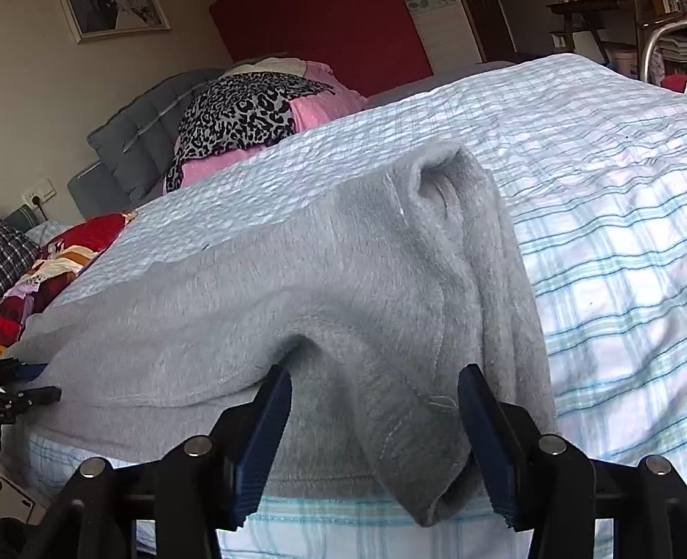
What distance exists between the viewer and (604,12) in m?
2.039

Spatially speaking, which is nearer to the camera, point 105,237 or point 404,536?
point 404,536

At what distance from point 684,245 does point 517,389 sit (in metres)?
0.141

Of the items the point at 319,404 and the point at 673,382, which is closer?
the point at 673,382

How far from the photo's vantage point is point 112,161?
146.2 centimetres

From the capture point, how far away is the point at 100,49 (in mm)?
1635

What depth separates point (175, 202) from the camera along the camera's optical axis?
93.1cm

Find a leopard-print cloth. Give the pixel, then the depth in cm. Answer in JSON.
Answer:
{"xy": [240, 114], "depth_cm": 123.1}

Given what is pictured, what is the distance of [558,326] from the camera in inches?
6.48

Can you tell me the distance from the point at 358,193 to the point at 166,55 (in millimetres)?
3005

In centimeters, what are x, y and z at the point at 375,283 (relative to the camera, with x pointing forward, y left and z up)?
(21.6, -1.8, -0.2)

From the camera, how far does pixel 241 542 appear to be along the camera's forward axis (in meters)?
0.171

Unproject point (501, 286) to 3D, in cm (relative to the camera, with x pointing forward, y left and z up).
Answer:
(17.0, -7.6, -0.4)

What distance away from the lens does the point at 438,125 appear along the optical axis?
59.7cm

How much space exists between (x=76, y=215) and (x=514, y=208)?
1.842m

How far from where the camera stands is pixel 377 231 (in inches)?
9.29

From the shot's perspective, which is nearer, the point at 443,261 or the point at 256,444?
the point at 256,444

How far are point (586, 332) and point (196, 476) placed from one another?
173 mm
